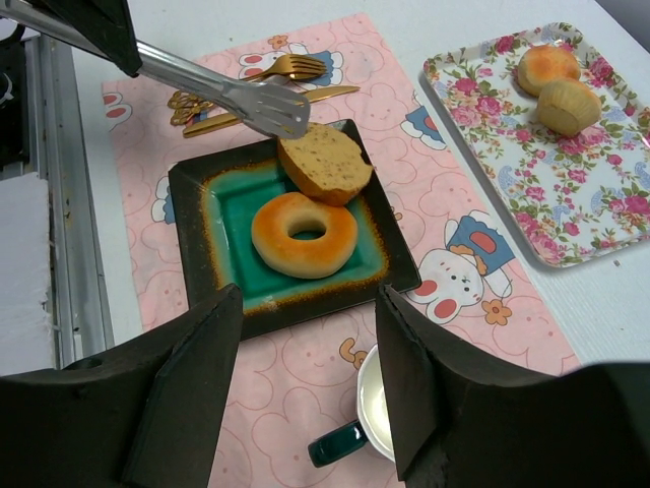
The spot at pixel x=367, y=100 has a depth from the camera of 477 mm.
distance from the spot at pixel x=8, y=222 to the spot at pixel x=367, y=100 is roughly 421 mm
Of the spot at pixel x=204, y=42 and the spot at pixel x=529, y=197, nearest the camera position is the spot at pixel x=529, y=197.
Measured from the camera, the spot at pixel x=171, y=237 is 409 mm away.
